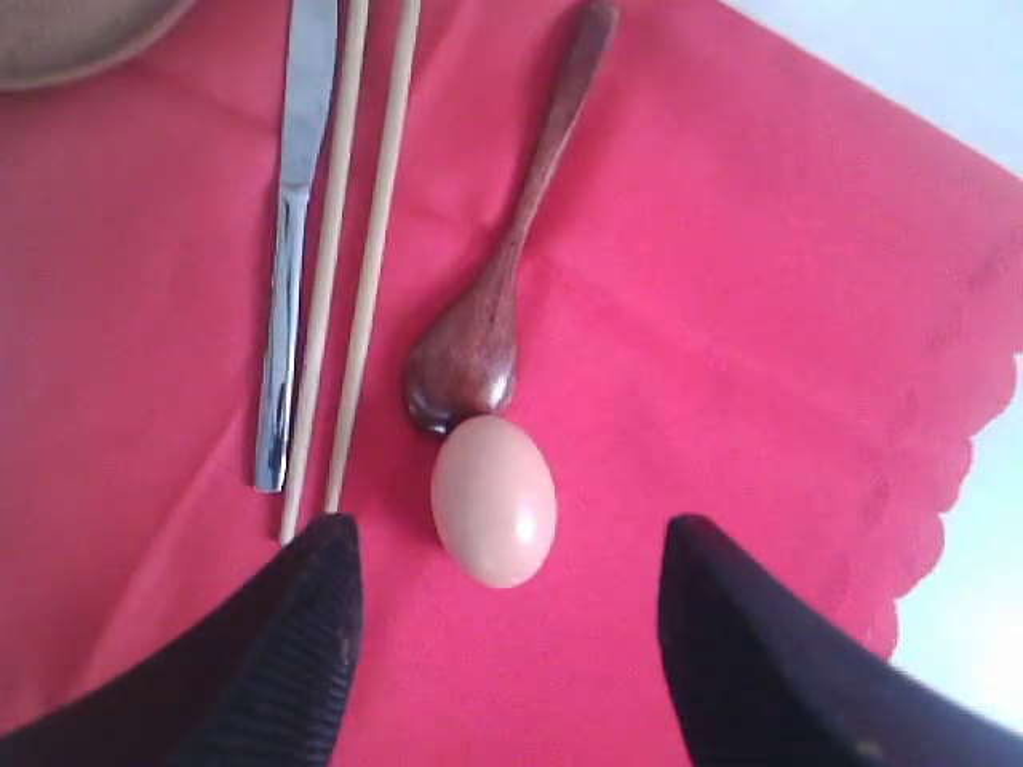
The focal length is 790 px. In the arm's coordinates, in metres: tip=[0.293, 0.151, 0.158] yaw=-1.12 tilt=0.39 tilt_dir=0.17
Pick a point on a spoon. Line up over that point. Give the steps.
Spoon: pixel (459, 374)
Where the gripper would land: (454, 462)
Offset right in the image ≈ 0.003 m
Offset up in the image ≈ 0.029 m
Image right, in the arm's axes = (cos(yaw), sin(yaw)) = (cos(-1.12), sin(-1.12)) = (0.436, -0.900)
Image up, in the arm's axes = (-sin(yaw), cos(yaw)) = (0.900, 0.436)
Move = offset right × image right + offset up × image up = 0.003 × (0.436, -0.900) + 0.029 × (0.900, 0.436) = (0.027, 0.010) m
Target = tip + move = (0.293, 0.151) + (0.027, 0.010) = (0.320, 0.161) m
Length of the move = √(0.027² + 0.010²) = 0.029 m
Already lined up (within 0.02 m)? 0.029 ≥ 0.02, so no
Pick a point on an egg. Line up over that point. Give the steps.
Egg: pixel (491, 483)
Where the gripper would land: (454, 462)
Offset right in the image ≈ 0.012 m
Offset up in the image ≈ -0.006 m
Image right, in the arm's axes = (cos(yaw), sin(yaw)) = (cos(-1.12), sin(-1.12)) = (0.436, -0.900)
Image up, in the arm's axes = (-sin(yaw), cos(yaw)) = (0.900, 0.436)
Move = offset right × image right + offset up × image up = 0.012 × (0.436, -0.900) + (-0.006) × (0.900, 0.436) = (0.000, -0.013) m
Target = tip + move = (0.293, 0.151) + (0.000, -0.013) = (0.293, 0.138) m
Length of the move = √(0.000² + (-0.013)²) = 0.013 m
Already lined up (within 0.02 m)? 0.013 < 0.02, so yes
